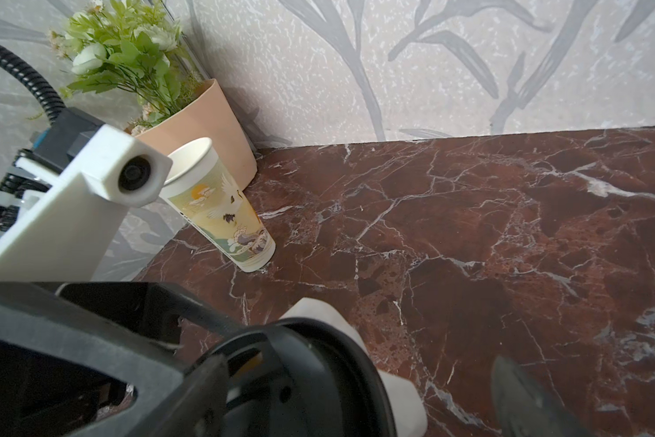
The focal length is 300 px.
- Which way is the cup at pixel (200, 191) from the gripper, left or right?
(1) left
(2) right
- 1
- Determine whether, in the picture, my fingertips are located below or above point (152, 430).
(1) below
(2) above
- 2
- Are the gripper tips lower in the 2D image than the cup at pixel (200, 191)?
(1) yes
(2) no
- 1
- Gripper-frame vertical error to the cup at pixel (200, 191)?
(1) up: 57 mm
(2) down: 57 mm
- 2
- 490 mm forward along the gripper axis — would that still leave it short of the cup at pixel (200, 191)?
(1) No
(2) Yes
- 1
